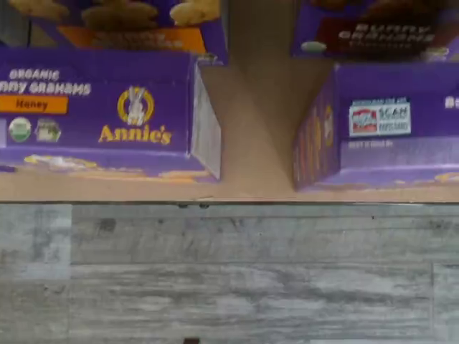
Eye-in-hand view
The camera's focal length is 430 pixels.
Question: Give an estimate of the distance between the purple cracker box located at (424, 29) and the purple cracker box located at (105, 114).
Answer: 24.7 centimetres

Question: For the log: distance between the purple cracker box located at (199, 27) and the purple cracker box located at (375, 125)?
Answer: 17.5 centimetres

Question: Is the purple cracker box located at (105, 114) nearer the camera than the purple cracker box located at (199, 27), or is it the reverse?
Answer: the purple cracker box located at (105, 114)

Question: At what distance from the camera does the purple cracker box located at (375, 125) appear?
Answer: 18.3 centimetres

